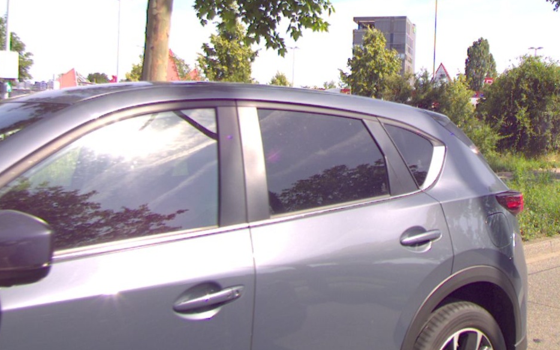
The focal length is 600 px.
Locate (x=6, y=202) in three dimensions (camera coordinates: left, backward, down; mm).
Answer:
(1305, -3041, 120)

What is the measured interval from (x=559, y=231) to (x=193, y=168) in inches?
262

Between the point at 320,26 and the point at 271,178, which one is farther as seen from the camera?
the point at 320,26

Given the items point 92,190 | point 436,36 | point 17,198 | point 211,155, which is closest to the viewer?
point 211,155

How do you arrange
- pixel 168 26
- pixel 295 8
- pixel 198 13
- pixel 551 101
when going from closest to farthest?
1. pixel 168 26
2. pixel 295 8
3. pixel 198 13
4. pixel 551 101

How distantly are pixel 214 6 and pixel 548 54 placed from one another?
16264 mm

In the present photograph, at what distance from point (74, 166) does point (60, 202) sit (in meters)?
1.49

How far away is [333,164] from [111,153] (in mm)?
1556

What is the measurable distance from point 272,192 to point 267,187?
0.06 m

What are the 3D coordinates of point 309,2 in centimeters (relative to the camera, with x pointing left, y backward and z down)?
(-39, -786, -223)

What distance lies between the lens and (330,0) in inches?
307

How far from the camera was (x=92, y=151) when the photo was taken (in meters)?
1.81

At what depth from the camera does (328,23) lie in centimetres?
864

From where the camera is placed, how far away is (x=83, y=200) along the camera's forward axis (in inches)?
125

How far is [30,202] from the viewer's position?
310 centimetres

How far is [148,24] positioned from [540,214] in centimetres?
581

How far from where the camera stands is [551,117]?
21.6 meters

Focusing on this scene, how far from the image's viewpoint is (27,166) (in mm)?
1817

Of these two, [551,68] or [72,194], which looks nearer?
[72,194]

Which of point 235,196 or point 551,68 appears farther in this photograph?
point 551,68

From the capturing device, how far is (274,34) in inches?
342

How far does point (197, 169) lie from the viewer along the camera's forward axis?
2.39 m

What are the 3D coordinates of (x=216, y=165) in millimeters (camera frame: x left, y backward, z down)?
(250, -2444, -38)
